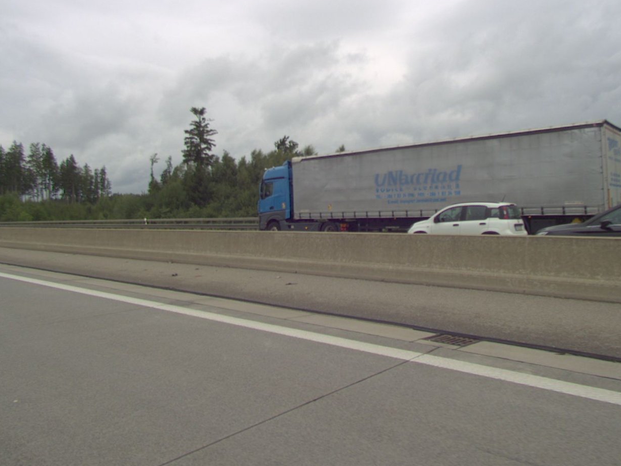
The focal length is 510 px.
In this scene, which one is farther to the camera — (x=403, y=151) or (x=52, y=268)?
(x=403, y=151)

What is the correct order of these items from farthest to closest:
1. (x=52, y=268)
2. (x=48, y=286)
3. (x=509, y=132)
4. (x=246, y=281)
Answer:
(x=509, y=132), (x=52, y=268), (x=48, y=286), (x=246, y=281)

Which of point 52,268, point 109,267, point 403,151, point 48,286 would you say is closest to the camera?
point 48,286

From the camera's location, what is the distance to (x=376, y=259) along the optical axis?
9.80 meters

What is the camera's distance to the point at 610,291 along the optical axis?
7.00 meters

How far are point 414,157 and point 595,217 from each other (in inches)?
324

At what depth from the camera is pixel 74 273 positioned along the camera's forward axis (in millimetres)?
14143

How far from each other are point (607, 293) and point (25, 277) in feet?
43.6

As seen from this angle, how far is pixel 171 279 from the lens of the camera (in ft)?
38.5

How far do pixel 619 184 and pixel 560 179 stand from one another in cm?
170

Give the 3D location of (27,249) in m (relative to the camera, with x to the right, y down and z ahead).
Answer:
(-12.26, 0.67, 22.33)

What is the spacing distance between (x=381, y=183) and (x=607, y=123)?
8557 millimetres

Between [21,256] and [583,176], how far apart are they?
2058 cm

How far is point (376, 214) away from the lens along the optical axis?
21.3 m

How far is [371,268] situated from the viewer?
9.85m

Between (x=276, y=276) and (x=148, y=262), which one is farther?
(x=148, y=262)

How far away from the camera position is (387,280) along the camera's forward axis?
956 cm

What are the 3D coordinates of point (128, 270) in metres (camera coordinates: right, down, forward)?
(-4.86, 0.97, 13.72)

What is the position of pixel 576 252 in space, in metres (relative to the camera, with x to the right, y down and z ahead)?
(3.94, 0.28, 7.41)

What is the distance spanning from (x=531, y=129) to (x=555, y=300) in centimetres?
1109

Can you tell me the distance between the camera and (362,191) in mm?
21636

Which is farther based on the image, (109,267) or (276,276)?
(109,267)

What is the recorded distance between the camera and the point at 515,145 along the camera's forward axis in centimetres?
1718
